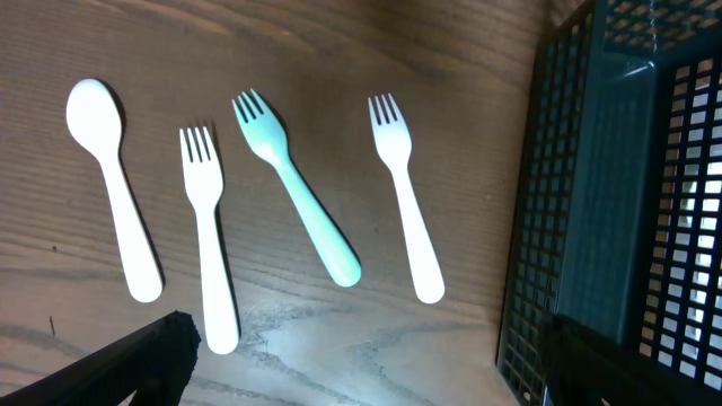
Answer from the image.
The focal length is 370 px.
Input: Dragging the mouse pointer from the teal fork at pixel (262, 129) to the white spoon at pixel (91, 111) in this image, which way would it move, left or right?
Output: left
Input: Shifting my gaze from the white fork at pixel (201, 165) to the white spoon at pixel (91, 111) in this shot, do my eyes move left or right?
Output: left
Input: To close up the packing gap between the gripper and the white fork at pixel (201, 165), which direction should the white fork at pixel (201, 165) be pushed, as seen from the camera, right or left?
Output: right
